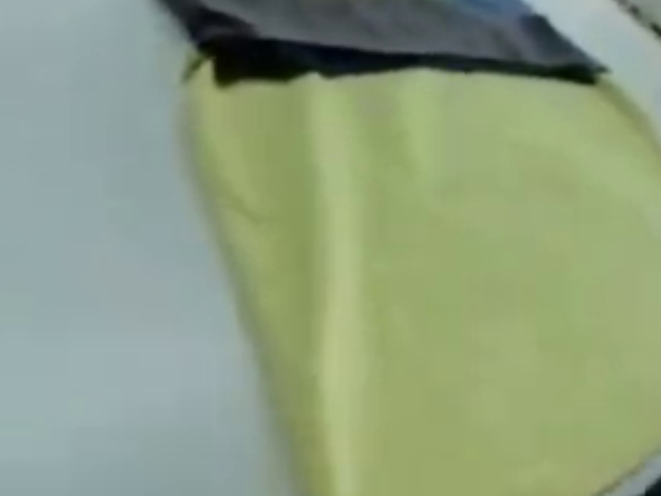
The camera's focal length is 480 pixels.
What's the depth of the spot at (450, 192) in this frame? Measured from the camera, the spot at (450, 192) is 20.4 centimeters away.
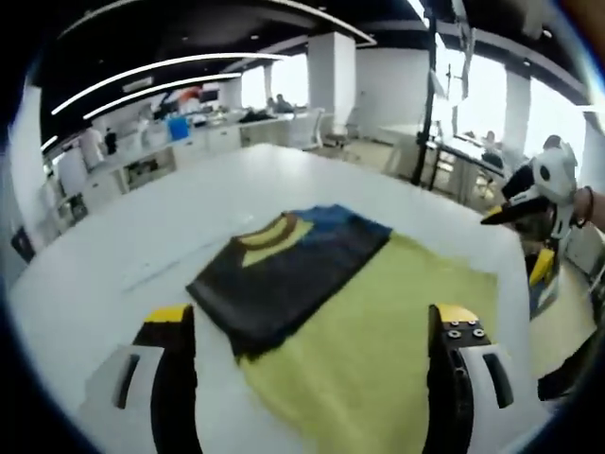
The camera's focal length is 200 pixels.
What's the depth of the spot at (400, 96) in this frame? Measured from the camera, the spot at (400, 96) is 342.5 centimeters away.
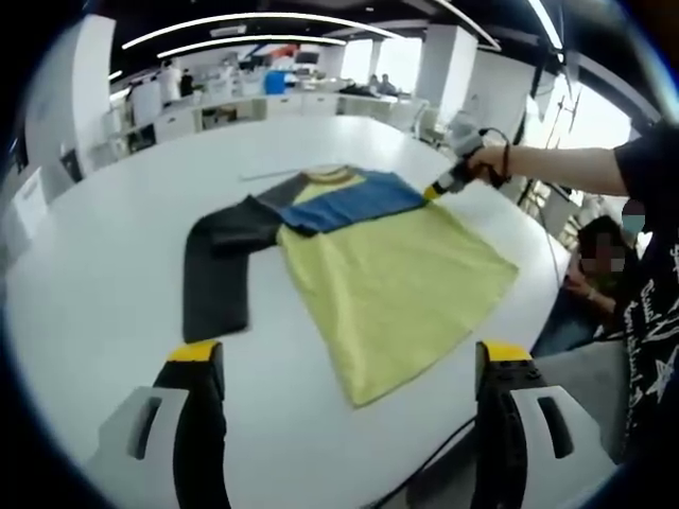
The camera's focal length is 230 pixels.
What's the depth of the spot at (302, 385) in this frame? Measured from the camera, the spot at (302, 385) is 18.2 centimeters away.
